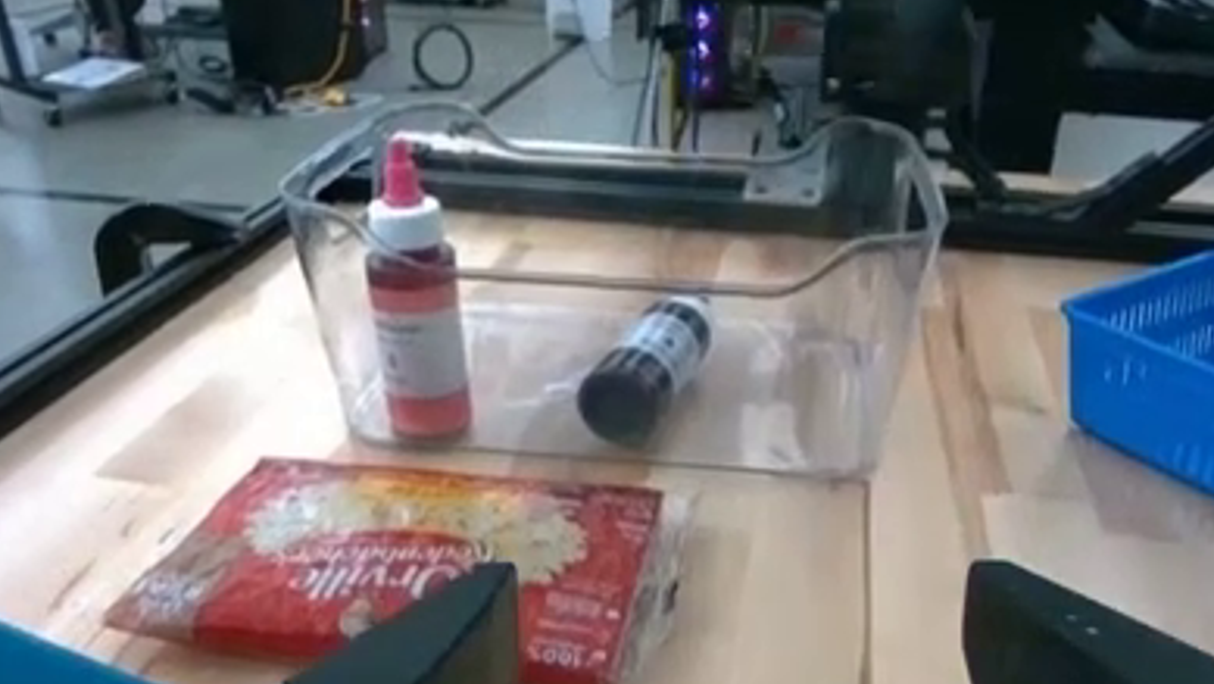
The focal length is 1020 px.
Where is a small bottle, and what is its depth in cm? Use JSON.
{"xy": [410, 267], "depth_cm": 37.4}
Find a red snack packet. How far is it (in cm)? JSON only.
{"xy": [326, 541], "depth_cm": 33.0}
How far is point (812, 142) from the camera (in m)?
0.659
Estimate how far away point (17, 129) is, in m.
3.883
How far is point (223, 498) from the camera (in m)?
0.357
